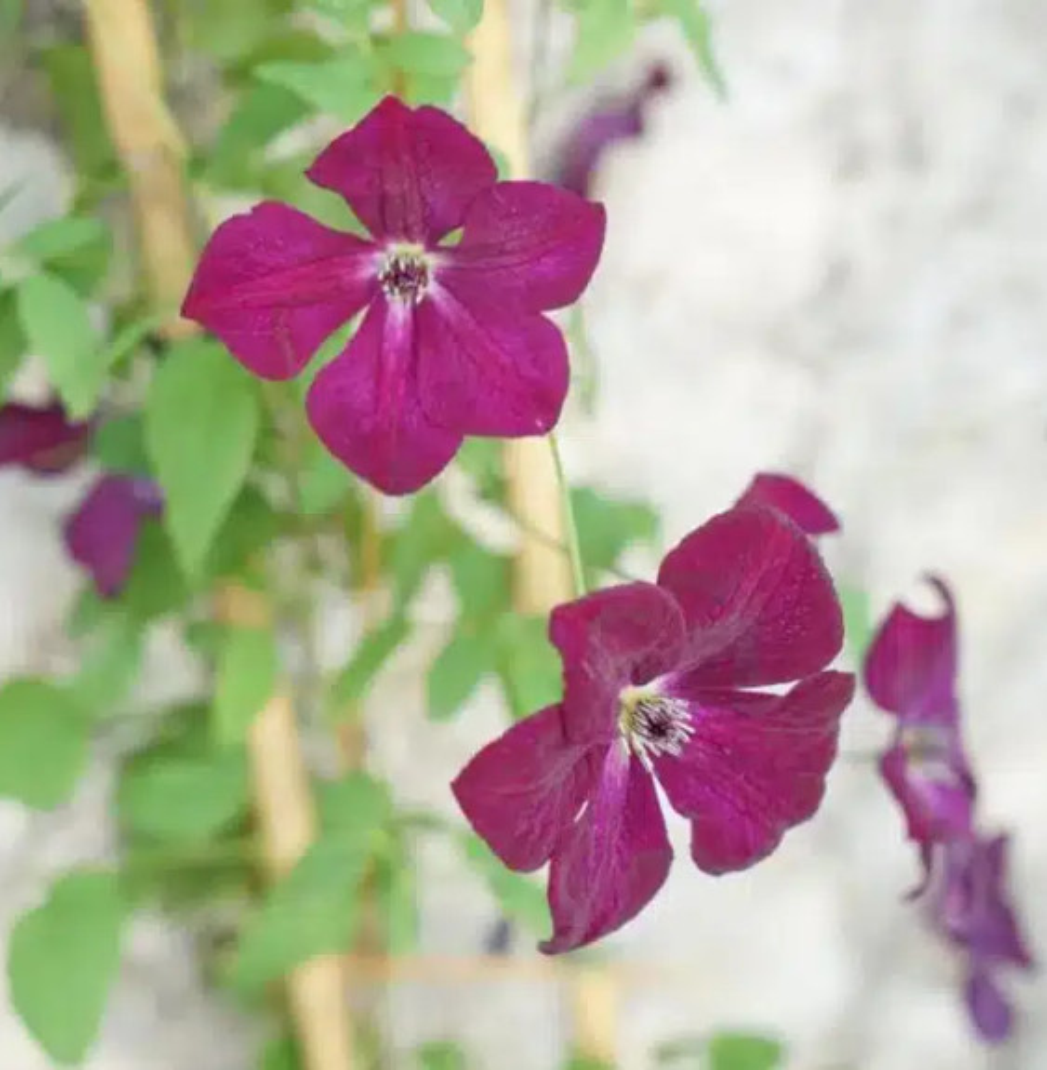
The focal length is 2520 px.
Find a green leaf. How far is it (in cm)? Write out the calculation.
Position in the image: (199, 441)
Endpoints: (192, 574), (205, 341)
Span in the image = √((205 - 192)² + (574 - 341)²) = 233 px
Physical span ≈ 4.5 cm
Distance = focal length × physical span / span in the image = 2520 × 4.5 / 233 = 48.7 cm
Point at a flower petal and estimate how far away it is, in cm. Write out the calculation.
Position in the image: (609, 856)
Endpoints: (571, 949), (642, 767)
Span in the image = √((642 - 571)² + (949 - 767)²) = 195 px
Physical span ≈ 3.2 cm
Distance = focal length × physical span / span in the image = 2520 × 3.2 / 195 = 41.4 cm
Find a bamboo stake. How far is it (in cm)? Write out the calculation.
Position in the image: (532, 462)
Endpoints: (488, 0), (599, 1057)
Span in the image = √((599 - 488)² + (1057 - 0)²) = 1063 px
Physical span ≈ 22.2 cm
Distance = focal length × physical span / span in the image = 2520 × 22.2 / 1063 = 52.6 cm
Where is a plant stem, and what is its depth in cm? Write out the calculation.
Position in the image: (569, 520)
Endpoints: (553, 432), (581, 596)
Span in the image = √((581 - 553)² + (596 - 432)²) = 166 px
Physical span ≈ 2.8 cm
Distance = focal length × physical span / span in the image = 2520 × 2.8 / 166 = 42.5 cm
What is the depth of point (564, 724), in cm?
39.2
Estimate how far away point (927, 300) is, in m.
0.644
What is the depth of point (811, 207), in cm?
63.8
